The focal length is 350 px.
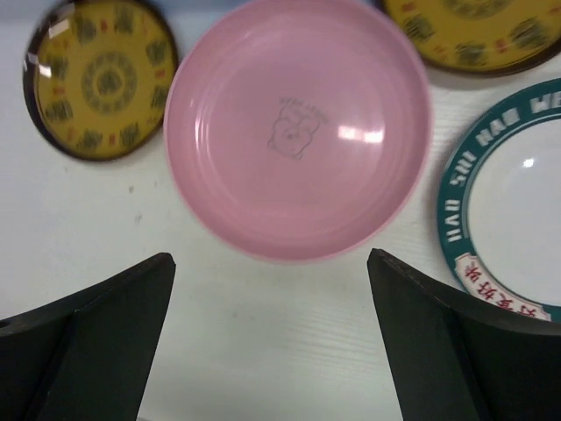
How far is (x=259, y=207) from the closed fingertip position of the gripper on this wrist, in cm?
14.0

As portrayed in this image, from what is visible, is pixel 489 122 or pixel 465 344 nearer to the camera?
pixel 465 344

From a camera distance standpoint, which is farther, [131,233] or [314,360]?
[131,233]

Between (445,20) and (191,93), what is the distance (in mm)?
201

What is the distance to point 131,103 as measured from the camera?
0.987 feet

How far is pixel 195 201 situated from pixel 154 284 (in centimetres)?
15.7

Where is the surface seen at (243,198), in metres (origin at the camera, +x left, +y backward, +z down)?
(0.032, -0.289, -0.012)

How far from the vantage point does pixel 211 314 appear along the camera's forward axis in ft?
0.974

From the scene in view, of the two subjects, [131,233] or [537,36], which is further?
[131,233]

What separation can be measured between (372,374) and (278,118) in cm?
21.8

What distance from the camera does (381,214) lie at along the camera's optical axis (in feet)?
0.850

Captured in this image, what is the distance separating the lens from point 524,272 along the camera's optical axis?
250mm

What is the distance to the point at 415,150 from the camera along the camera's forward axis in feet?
0.825

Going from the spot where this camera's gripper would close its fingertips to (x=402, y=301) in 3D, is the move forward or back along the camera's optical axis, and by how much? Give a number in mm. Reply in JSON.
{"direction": "back", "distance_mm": 44}

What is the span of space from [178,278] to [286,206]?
0.375ft

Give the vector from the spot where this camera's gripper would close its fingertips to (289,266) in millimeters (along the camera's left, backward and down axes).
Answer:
(-11, -134, 24)

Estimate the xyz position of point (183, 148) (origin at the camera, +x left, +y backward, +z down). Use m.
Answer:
(0.081, -0.285, -0.053)

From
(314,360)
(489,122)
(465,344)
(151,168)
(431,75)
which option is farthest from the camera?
(151,168)

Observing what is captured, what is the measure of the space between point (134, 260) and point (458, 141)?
0.285 meters

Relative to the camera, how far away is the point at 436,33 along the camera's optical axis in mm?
253

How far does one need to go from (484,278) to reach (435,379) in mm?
198

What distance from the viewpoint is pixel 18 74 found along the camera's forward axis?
326 millimetres

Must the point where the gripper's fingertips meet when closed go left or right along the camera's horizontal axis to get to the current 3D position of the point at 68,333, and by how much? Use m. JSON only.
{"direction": "left", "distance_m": 0.042}

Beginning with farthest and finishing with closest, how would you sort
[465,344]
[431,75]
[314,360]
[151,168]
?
[151,168]
[314,360]
[431,75]
[465,344]

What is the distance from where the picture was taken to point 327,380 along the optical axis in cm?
28.0

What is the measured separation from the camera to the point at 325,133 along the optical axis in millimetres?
275

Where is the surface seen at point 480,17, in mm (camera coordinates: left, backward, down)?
(-144, -248, -142)
